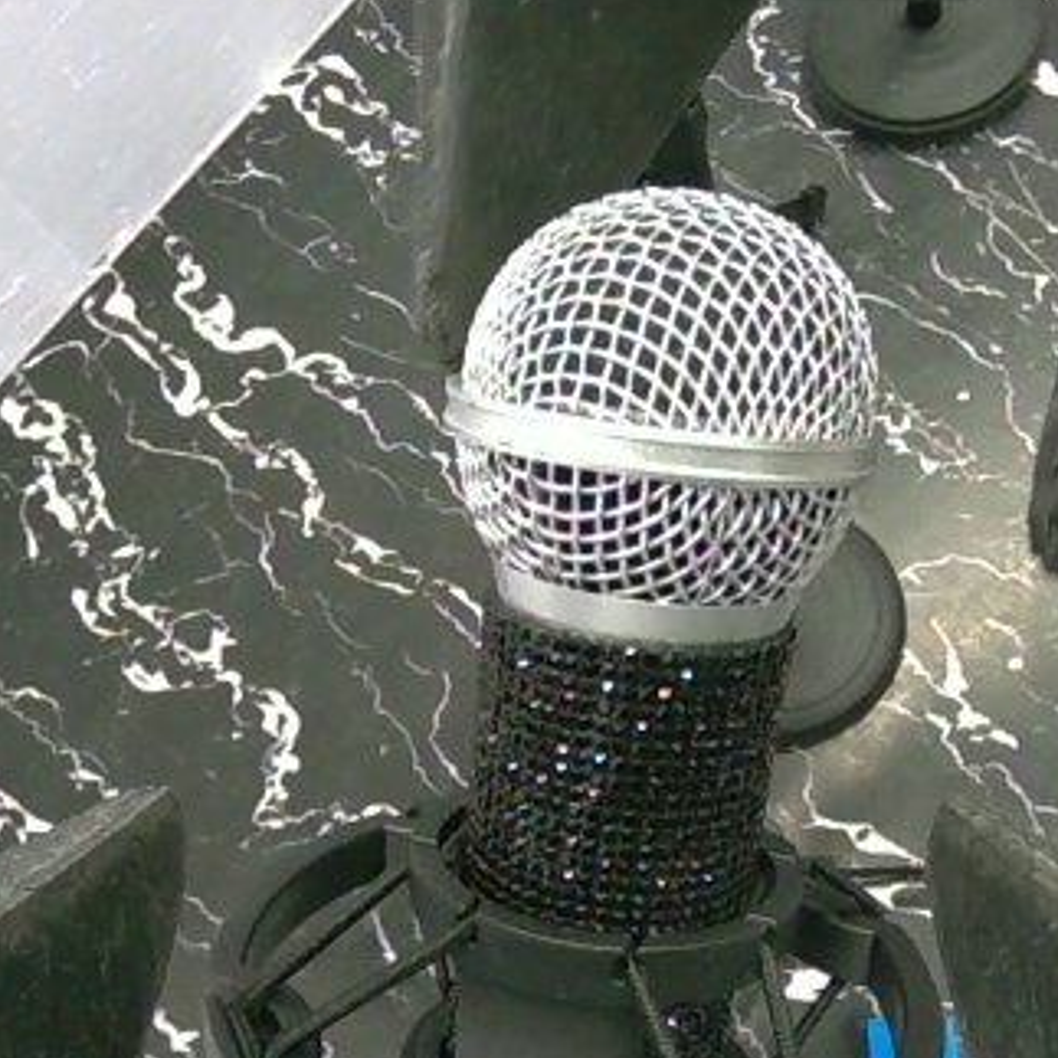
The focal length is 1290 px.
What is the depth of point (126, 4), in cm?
62.3
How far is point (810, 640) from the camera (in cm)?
55.0
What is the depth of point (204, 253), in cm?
69.1
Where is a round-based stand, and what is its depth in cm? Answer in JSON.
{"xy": [925, 70], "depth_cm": 60.6}
